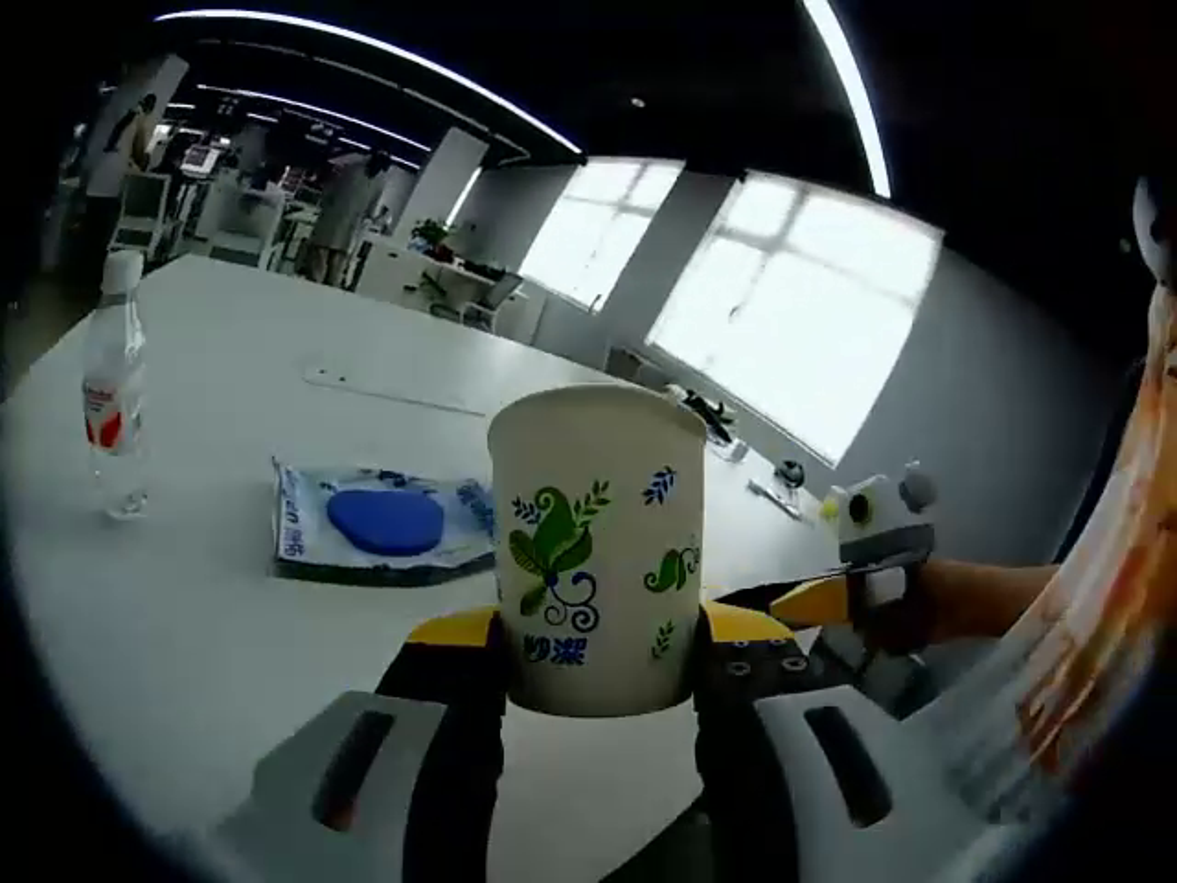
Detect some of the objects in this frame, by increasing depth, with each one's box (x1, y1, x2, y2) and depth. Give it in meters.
1. wet wipes package: [274, 460, 495, 587]; 0.245 m
2. office chair: [429, 272, 522, 333]; 3.010 m
3. green potted plant: [410, 219, 454, 263]; 3.044 m

